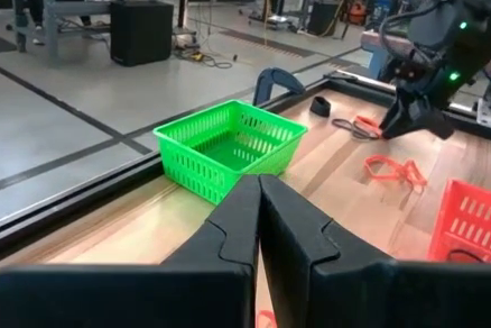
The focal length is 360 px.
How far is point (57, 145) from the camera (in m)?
2.104
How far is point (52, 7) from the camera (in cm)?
322.3
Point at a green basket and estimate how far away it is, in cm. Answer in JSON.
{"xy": [231, 142], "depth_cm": 48.3}
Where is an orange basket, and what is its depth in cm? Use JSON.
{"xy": [490, 227], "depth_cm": 34.8}
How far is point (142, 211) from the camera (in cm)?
34.3
